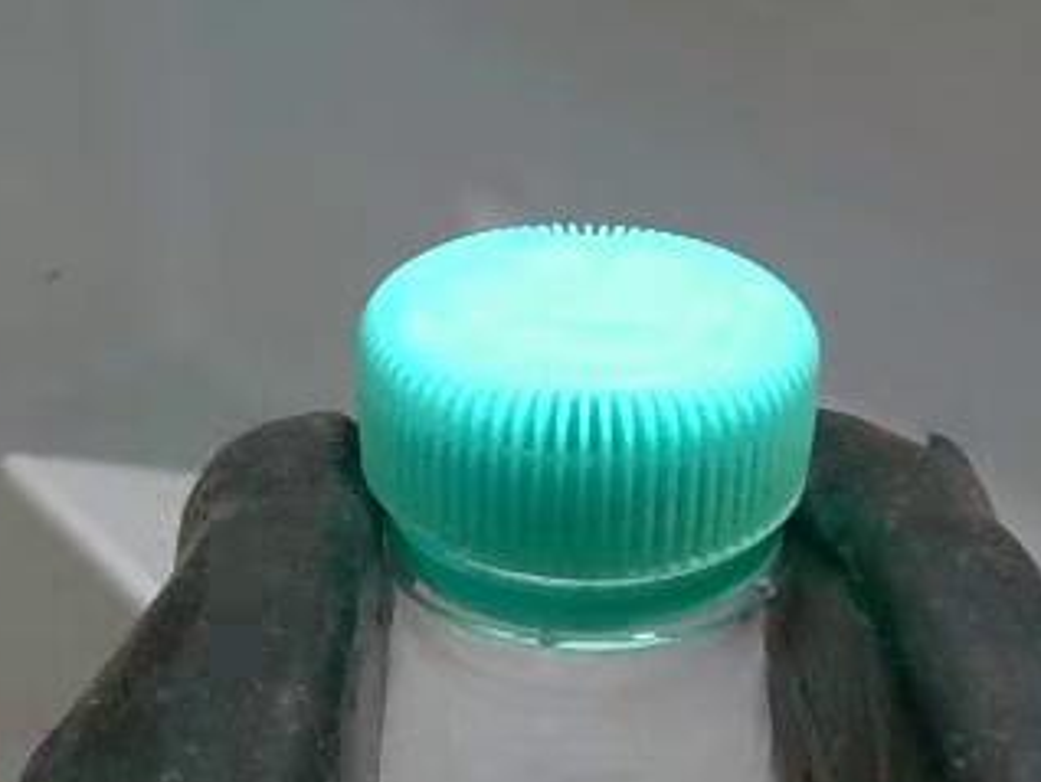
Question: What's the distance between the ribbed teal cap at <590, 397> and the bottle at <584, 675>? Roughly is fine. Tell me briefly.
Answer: approx 2 cm

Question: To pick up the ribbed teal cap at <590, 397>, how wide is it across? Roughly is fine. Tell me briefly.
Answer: Around 3 cm, I'd say.

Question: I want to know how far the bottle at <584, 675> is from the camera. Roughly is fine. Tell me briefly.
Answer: Around 8 cm.

